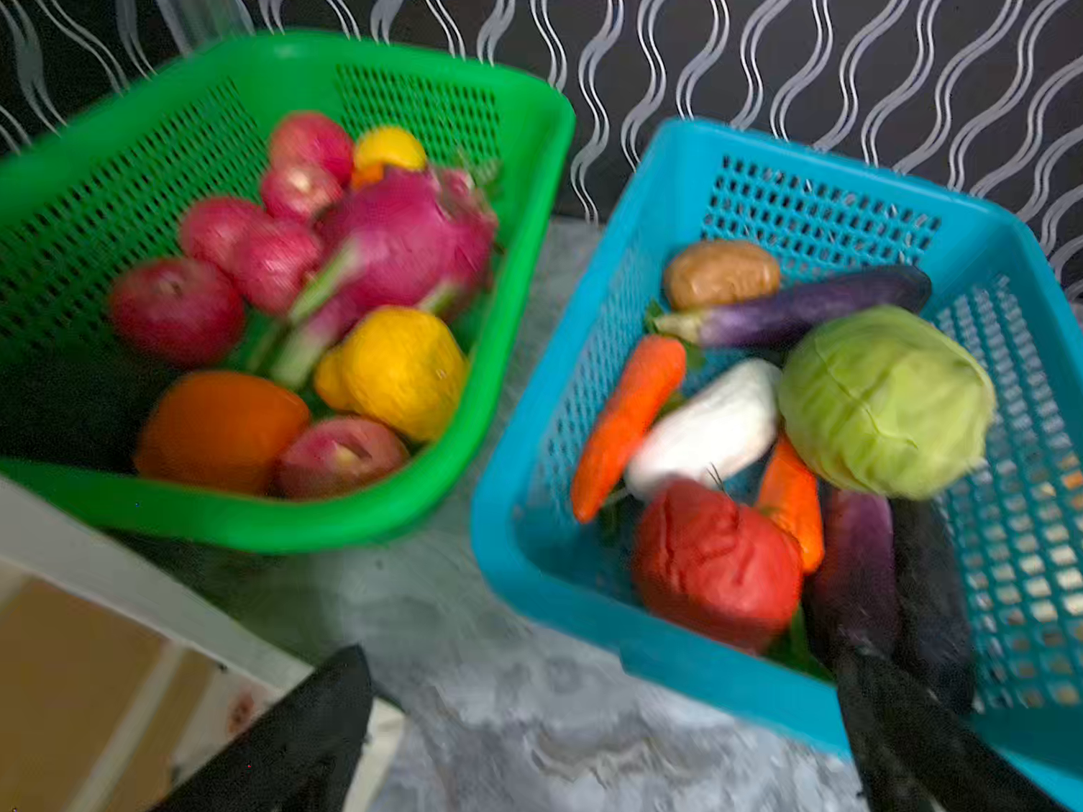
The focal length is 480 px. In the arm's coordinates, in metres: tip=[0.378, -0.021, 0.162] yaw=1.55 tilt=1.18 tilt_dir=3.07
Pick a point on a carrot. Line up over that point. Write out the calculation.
Carrot: pixel (623, 425)
Going straight down, the gripper lands at: (559, 768)
Error right in the image: about 0.021 m
Error up in the image: about 0.127 m
Image right, in the arm's axes = (cos(yaw), sin(yaw)) = (cos(1.55), sin(1.55)) = (0.021, 1.000)
Image up, in the arm's axes = (-sin(yaw), cos(yaw)) = (-1.000, 0.021)
Move = error right * image right + error up * image up = 0.021 * (0.021, 1.000) + 0.127 * (-1.000, 0.021) = (-0.127, 0.024) m
New position = tip + move = (0.378, -0.021) + (-0.127, 0.024) = (0.251, 0.003) m
Distance to move = sqrt((-0.127)^2 + 0.024^2) = 0.129 m
Already lined up (within 0.02 m)? 0.129 >= 0.02, so no
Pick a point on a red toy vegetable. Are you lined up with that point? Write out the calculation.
Red toy vegetable: pixel (713, 564)
Going straight down, the gripper lands at: (559, 768)
Error right in the image: about 0.054 m
Error up in the image: about 0.056 m
Image right, in the arm's axes = (cos(yaw), sin(yaw)) = (cos(1.55), sin(1.55)) = (0.021, 1.000)
Image up, in the arm's axes = (-sin(yaw), cos(yaw)) = (-1.000, 0.021)
Move = error right * image right + error up * image up = 0.054 * (0.021, 1.000) + 0.056 * (-1.000, 0.021) = (-0.055, 0.055) m
New position = tip + move = (0.378, -0.021) + (-0.055, 0.055) = (0.323, 0.034) m
Distance to move = sqrt((-0.055)^2 + 0.055^2) = 0.078 m
Lined up (within 0.02 m)? 0.078 >= 0.02, so no
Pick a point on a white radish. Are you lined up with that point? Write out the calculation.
White radish: pixel (706, 429)
Going straight down, the gripper lands at: (559, 768)
Error right in the image: about 0.066 m
Error up in the image: about 0.130 m
Image right, in the arm's axes = (cos(yaw), sin(yaw)) = (cos(1.55), sin(1.55)) = (0.021, 1.000)
Image up, in the arm's axes = (-sin(yaw), cos(yaw)) = (-1.000, 0.021)
Move = error right * image right + error up * image up = 0.066 * (0.021, 1.000) + 0.130 * (-1.000, 0.021) = (-0.129, 0.069) m
New position = tip + move = (0.378, -0.021) + (-0.129, 0.069) = (0.249, 0.048) m
Distance to move = sqrt((-0.129)^2 + 0.069^2) = 0.146 m
Lined up (within 0.02 m)? 0.146 >= 0.02, so no
